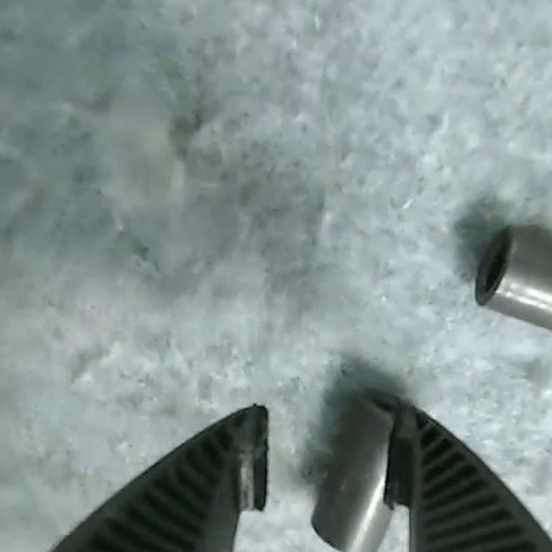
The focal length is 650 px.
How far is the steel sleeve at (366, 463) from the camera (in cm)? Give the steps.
True size ≈ 3.4 cm
Edge pixels: (341, 551), (382, 408)
Size in pixels = √((382 - 341)² + (551 - 408)²) = 149 px
Depth = focal length × true size / size in pixels = 650 × 3.4 / 149 = 14.8 cm
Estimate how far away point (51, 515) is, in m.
0.161
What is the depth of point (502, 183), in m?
0.146
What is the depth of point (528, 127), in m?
0.144
